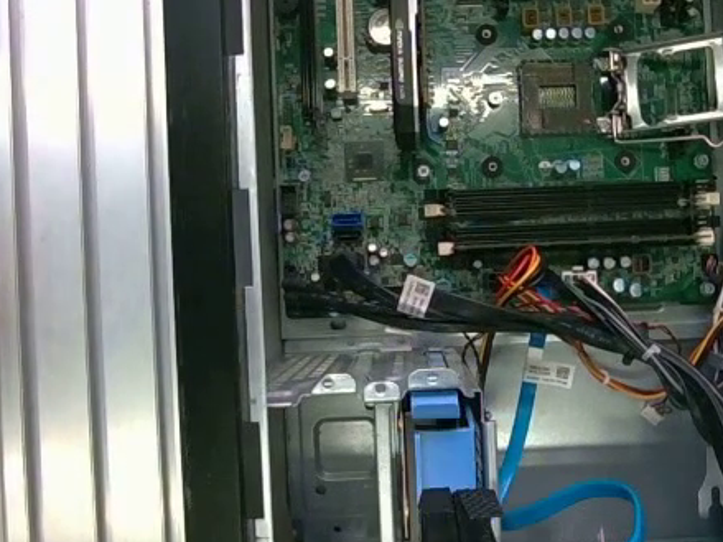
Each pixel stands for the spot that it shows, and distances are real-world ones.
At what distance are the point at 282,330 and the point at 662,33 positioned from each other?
0.900ft

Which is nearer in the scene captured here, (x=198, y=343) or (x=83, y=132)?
(x=198, y=343)

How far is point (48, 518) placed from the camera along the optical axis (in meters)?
0.399

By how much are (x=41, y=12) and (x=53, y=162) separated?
9.0 cm

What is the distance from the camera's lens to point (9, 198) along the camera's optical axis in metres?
0.402

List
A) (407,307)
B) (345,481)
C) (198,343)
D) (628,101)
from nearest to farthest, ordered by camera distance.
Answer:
1. (198,343)
2. (407,307)
3. (628,101)
4. (345,481)

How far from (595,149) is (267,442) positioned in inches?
9.73

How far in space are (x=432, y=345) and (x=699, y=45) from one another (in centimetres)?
21.6

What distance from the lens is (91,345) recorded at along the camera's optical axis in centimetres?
39.7

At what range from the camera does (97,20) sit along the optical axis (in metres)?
0.400

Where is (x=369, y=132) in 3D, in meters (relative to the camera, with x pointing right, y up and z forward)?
(0.005, 0.078, 0.367)

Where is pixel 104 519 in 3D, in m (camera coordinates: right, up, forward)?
(-0.150, -0.147, 0.396)

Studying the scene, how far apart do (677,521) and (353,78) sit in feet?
1.036

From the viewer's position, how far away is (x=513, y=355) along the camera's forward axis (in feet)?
1.230

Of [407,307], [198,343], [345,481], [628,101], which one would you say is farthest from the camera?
[345,481]

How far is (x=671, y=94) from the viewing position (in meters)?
0.354

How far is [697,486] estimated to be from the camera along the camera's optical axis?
369 mm

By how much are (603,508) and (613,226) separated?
166mm

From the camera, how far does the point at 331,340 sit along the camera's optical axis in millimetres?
381

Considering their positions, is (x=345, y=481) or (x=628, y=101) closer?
(x=628, y=101)

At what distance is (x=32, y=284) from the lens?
0.400 metres

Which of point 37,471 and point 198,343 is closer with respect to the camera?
point 198,343

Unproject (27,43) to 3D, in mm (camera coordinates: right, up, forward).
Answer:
(-198, 136, 402)
